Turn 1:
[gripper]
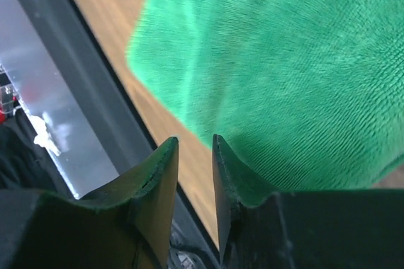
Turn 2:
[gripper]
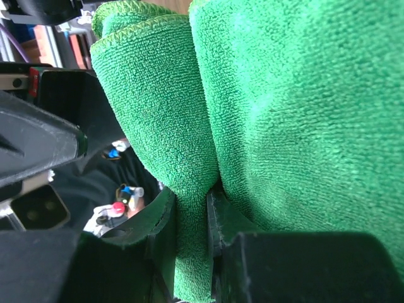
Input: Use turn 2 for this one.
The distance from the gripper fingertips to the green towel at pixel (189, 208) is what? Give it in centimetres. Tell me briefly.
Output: 3.1 centimetres in a straight line.
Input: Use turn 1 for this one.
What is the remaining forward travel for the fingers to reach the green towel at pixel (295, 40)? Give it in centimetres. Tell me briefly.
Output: 1.9 centimetres more.
